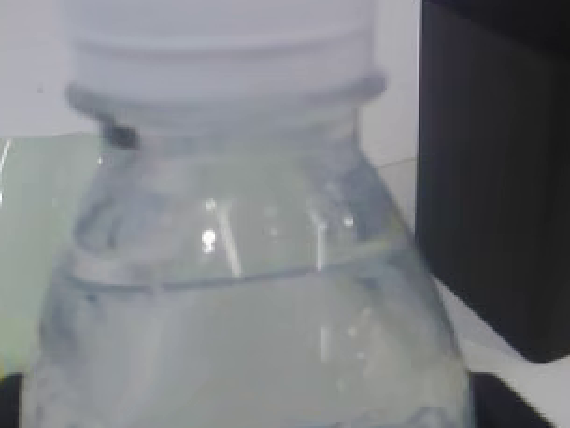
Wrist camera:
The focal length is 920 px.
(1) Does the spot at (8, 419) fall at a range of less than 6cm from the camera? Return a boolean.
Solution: False
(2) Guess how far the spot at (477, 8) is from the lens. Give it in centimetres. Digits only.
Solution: 28
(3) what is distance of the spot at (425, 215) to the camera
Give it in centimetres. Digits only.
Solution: 33
